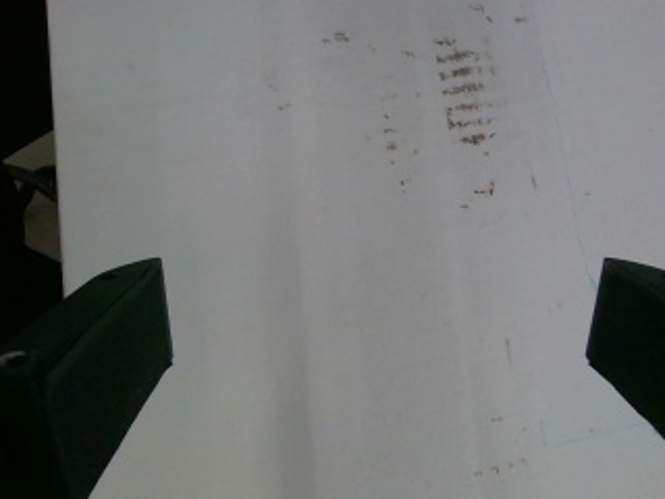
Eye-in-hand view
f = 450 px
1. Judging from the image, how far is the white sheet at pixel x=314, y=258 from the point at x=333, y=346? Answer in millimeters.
Roughly 50 mm.
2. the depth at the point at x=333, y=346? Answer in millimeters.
Estimated at 251 mm.
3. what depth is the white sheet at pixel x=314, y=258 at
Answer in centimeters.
Depth: 25.6 cm.
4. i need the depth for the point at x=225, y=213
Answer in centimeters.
Looks like 25.1 cm.
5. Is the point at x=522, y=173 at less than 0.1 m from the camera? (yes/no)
No
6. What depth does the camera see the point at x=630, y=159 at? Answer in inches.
Estimated at 11.8 in.
